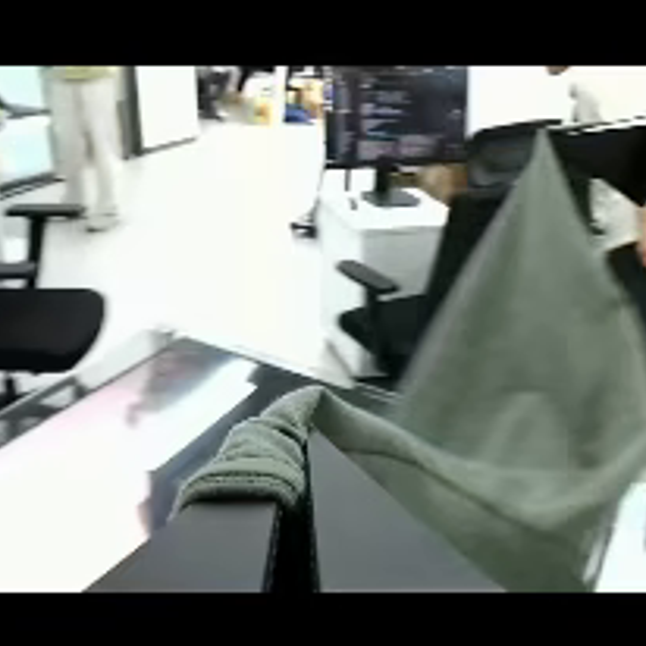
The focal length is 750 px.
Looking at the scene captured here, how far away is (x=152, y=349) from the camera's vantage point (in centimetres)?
143.7

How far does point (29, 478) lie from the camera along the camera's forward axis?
3.505 ft

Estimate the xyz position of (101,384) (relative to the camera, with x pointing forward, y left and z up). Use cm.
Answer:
(132.0, 39.2, -10.8)

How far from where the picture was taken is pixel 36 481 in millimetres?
1061

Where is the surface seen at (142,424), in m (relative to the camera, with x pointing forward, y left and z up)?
(1.206, 0.292, -0.165)

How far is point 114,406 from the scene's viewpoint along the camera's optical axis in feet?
4.117

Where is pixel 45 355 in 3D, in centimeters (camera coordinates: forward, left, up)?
(193.0, 72.1, -8.5)

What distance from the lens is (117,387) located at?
1.308 m

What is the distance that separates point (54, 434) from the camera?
1172mm

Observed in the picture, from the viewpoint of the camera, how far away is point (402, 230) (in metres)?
2.540

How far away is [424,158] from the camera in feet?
8.313

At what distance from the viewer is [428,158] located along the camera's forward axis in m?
2.536
